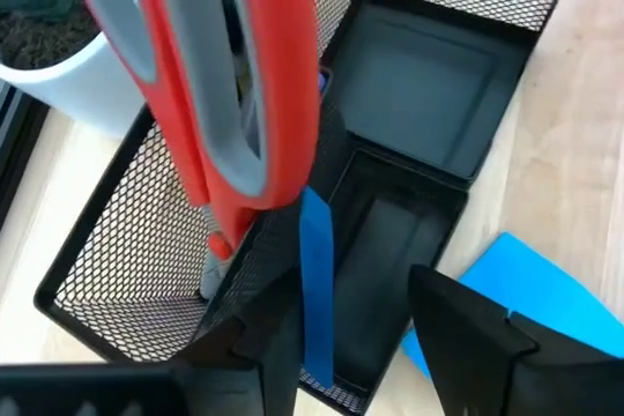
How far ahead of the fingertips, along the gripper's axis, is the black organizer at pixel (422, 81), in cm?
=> That'd be 11.9 centimetres.
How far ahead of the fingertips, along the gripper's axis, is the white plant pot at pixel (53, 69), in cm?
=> That'd be 8.4 centimetres.
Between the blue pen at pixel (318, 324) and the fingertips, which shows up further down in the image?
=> The blue pen at pixel (318, 324) is further down in the image.
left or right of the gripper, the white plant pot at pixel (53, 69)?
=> Left, that's it.
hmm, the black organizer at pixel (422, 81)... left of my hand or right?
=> Right for the black organizer at pixel (422, 81).
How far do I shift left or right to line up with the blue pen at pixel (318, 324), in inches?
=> It's 0.4 inches to the left.
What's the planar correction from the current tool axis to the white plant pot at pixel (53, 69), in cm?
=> It's 13.2 centimetres to the left and 5.9 centimetres up.
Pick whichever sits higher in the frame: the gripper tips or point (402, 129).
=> Point (402, 129) is higher in the frame.
